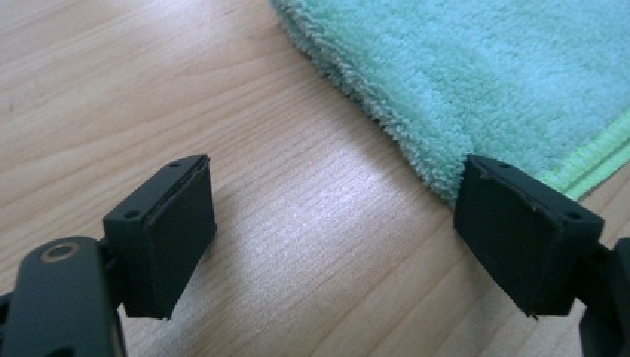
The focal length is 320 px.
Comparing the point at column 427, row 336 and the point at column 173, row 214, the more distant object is the point at column 427, row 336.
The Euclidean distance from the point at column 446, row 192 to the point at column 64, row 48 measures 0.158 m.
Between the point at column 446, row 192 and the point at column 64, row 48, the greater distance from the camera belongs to the point at column 64, row 48.
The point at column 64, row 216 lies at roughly 0.103 m from the camera.
